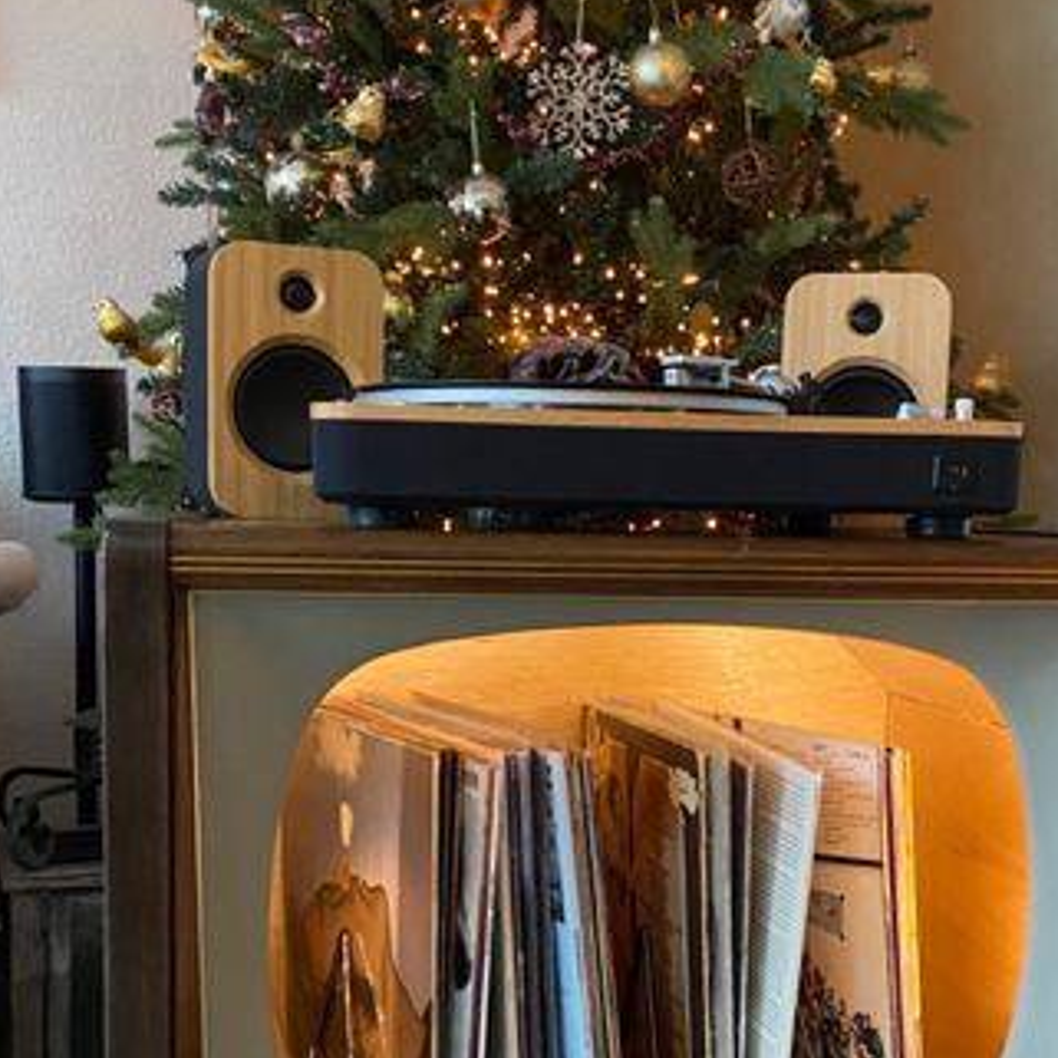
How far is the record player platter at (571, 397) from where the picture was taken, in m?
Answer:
1.293 metres
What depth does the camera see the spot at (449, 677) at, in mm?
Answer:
1743 millimetres
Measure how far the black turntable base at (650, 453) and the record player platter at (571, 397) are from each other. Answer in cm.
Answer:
6.7 centimetres
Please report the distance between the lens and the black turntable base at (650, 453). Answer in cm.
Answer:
126.4 centimetres
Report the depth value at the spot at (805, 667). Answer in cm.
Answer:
176.1 centimetres
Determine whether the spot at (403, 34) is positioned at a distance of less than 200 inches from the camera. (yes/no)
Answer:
yes
